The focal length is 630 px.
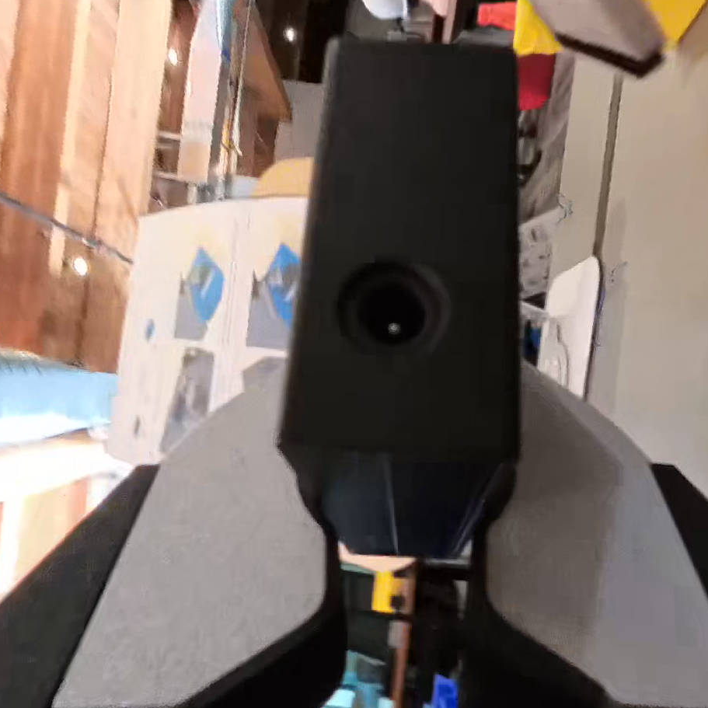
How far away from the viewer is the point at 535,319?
1.948ft

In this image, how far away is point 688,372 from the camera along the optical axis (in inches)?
12.48

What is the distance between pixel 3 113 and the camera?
14.168ft

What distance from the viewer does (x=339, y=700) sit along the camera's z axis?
3506 millimetres

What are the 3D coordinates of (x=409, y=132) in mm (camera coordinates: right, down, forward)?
(7, -26, 76)

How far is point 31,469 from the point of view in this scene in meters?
3.889

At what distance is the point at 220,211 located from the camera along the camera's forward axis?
64.3 centimetres

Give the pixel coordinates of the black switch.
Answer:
(406, 253)

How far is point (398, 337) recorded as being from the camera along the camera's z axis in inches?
2.89

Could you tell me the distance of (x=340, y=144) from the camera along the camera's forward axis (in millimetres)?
76
